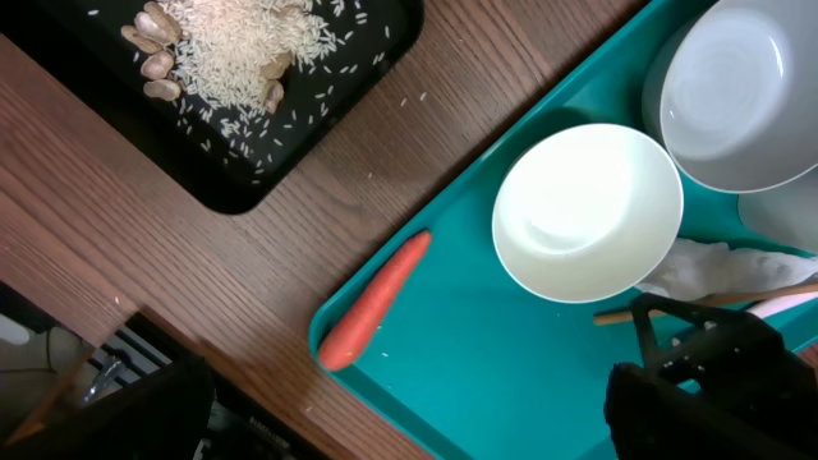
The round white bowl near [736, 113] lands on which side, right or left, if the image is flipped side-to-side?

left

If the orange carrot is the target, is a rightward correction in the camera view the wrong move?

yes

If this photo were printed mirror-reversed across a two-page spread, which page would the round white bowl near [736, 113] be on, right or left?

left

